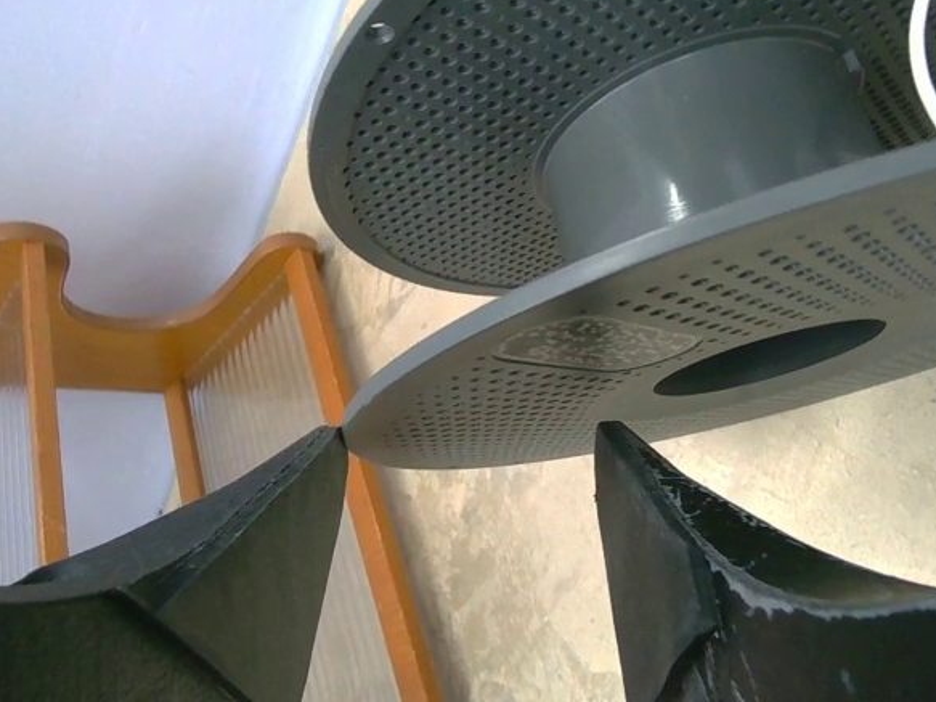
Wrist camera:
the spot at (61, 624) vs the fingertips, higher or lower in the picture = lower
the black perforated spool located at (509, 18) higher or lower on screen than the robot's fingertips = higher
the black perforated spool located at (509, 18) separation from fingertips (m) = 0.084
